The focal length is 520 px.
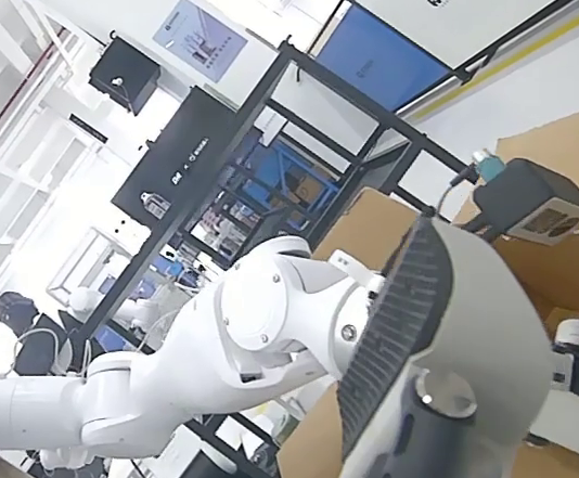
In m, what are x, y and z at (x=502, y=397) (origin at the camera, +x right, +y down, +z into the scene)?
(0.030, 0.024, 0.086)

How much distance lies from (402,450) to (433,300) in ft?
0.09

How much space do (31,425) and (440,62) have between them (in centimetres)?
386.8

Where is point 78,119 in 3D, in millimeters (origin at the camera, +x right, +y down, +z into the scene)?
(-2347, -1260, 5522)

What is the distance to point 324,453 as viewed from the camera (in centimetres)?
59.4

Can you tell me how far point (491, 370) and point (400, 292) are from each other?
0.02 m

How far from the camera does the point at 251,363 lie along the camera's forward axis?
0.42 meters

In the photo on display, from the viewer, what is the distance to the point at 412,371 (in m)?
0.08

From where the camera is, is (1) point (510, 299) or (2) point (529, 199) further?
(2) point (529, 199)

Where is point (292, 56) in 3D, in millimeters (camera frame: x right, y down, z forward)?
(7, -382, 1151)

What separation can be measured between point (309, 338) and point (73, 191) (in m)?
5.87

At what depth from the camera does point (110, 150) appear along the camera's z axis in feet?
18.43

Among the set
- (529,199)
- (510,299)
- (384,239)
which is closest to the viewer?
(510,299)

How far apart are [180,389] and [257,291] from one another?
0.424ft

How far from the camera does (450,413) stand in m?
0.08

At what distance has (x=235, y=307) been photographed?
42.2cm

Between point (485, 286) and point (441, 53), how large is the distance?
4.11 meters

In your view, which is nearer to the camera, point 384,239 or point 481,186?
point 481,186

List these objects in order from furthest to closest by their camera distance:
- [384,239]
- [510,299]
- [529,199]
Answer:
[384,239]
[529,199]
[510,299]

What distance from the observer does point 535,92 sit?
283.4 centimetres

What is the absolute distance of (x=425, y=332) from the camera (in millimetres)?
88

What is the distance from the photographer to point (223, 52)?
3980 mm

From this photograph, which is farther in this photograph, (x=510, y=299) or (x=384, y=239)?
(x=384, y=239)
